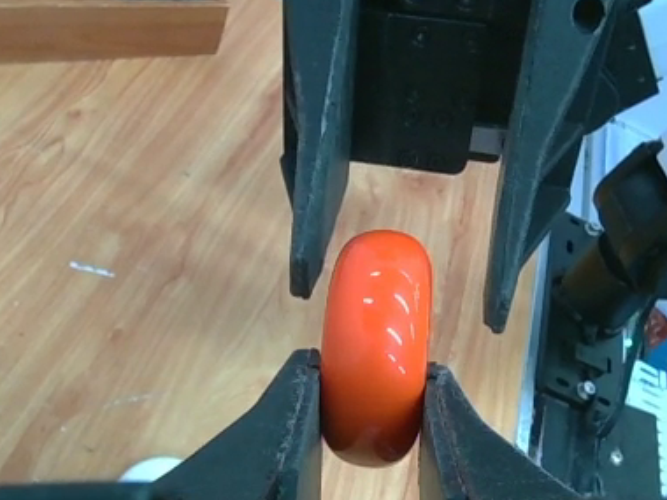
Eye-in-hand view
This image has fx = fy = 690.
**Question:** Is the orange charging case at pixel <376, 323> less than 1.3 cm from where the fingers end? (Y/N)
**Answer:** N

